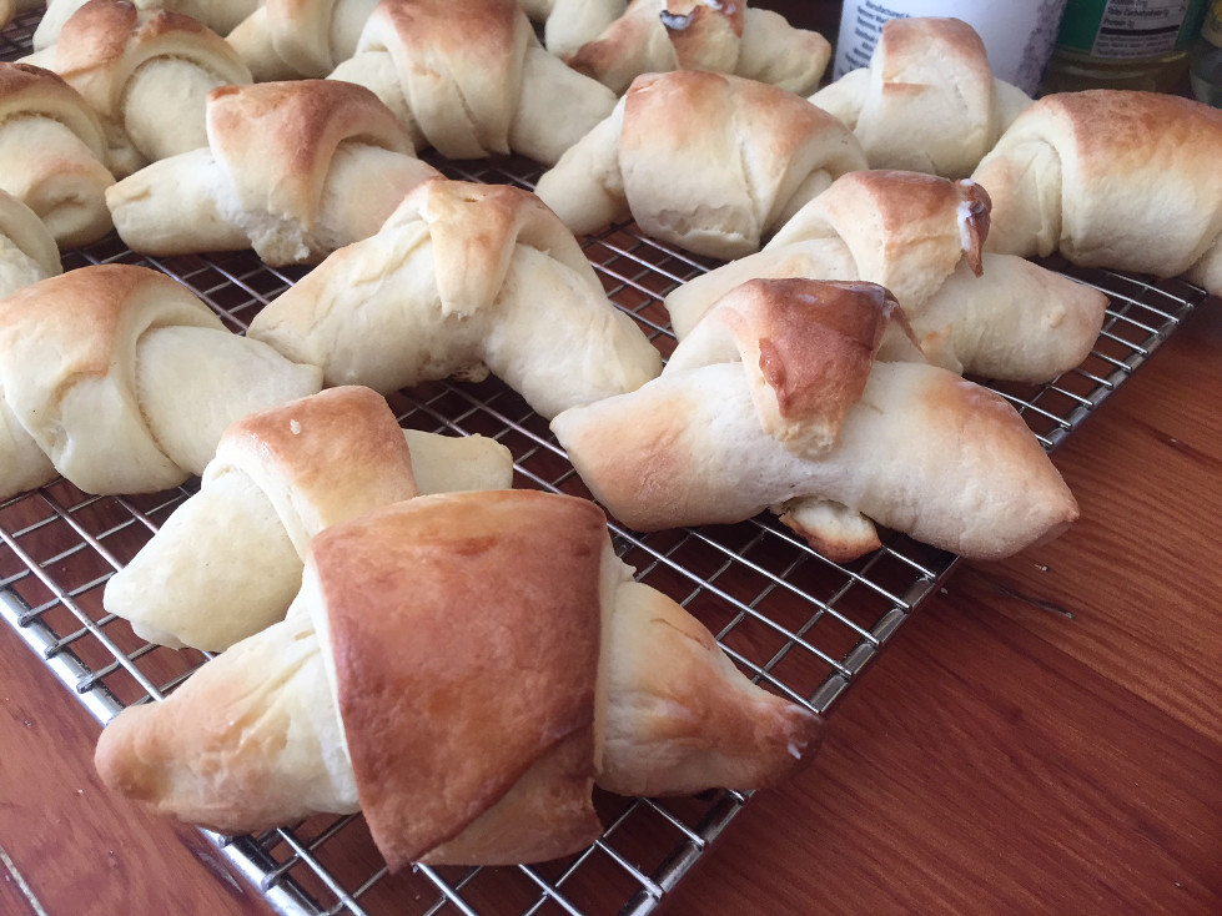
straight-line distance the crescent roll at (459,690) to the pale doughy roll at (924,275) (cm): 16
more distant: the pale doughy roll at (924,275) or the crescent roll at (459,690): pale doughy roll
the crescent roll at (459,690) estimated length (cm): 12
